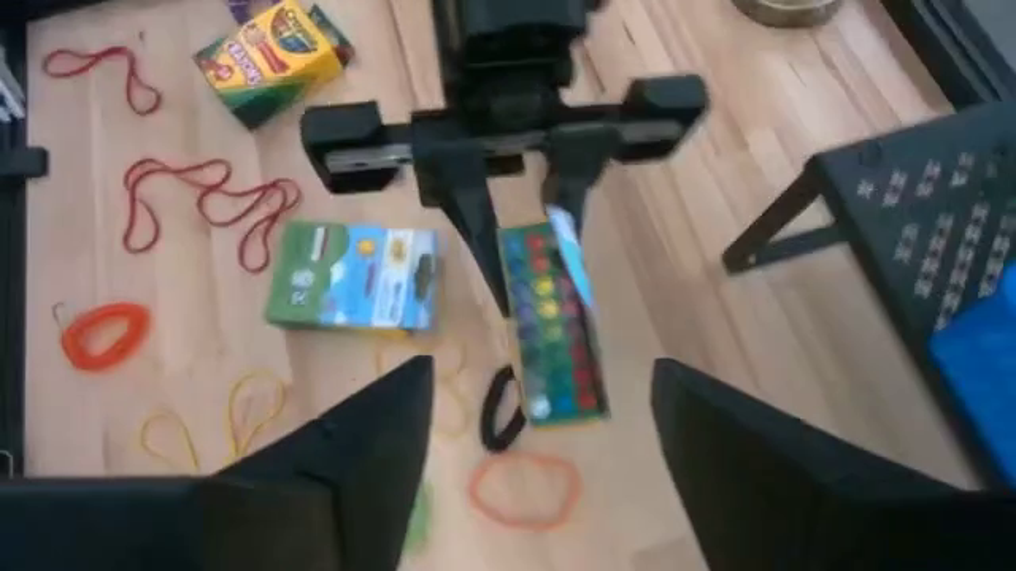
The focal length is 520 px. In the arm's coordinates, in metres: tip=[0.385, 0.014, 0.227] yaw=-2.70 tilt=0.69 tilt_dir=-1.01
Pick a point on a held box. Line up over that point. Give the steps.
Held box: at (553, 324)
Going straight down, the gripper lands at: (554, 415)
Error right in the image ~ 0.001 m
Error up in the image ~ 0.037 m
Image right, in the arm's axes = (cos(yaw), sin(yaw)) = (cos(-2.70), sin(-2.70)) = (-0.904, -0.427)
Image up, in the arm's axes = (-sin(yaw), cos(yaw)) = (0.427, -0.904)
Move = error right * image right + error up * image up = 0.001 * (-0.904, -0.427) + 0.037 * (0.427, -0.904) = (0.015, -0.034) m
New position = tip + move = (0.385, 0.014) + (0.015, -0.034) = (0.400, -0.020) m
Length of the move = sqrt(0.015**2 + (-0.034)**2) = 0.037 m
Lined up before the move (within 0.02 m)? 0.037 >= 0.02, so no
